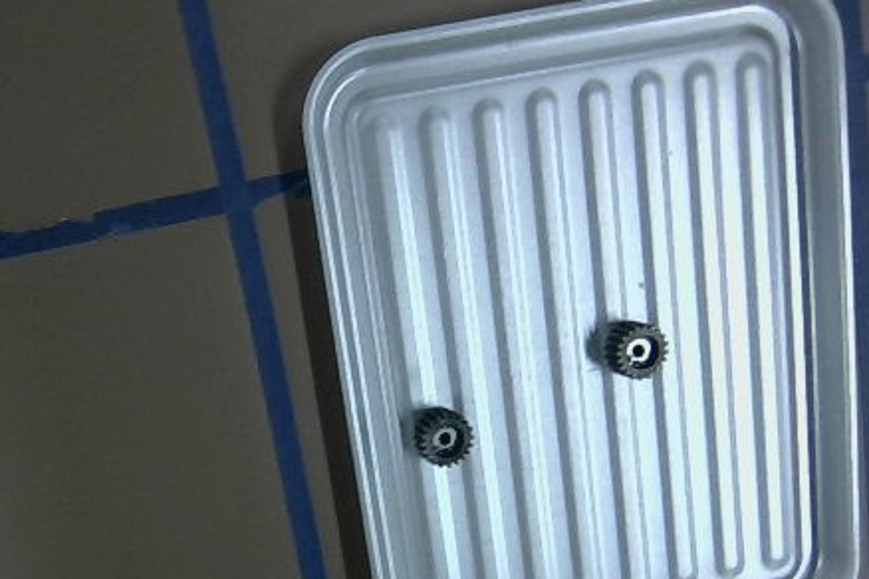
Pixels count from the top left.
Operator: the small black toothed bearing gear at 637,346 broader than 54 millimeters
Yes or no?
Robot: no
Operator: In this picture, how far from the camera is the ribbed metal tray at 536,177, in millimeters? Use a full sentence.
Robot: Seen from the camera, the ribbed metal tray at 536,177 lies at a depth of 345 millimeters.
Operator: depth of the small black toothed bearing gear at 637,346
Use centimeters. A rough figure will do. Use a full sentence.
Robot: Measured from the camera, the small black toothed bearing gear at 637,346 is 36 centimeters away.
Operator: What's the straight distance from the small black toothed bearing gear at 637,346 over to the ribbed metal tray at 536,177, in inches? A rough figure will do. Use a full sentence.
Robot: The distance of the small black toothed bearing gear at 637,346 from the ribbed metal tray at 536,177 is about 3 inches.
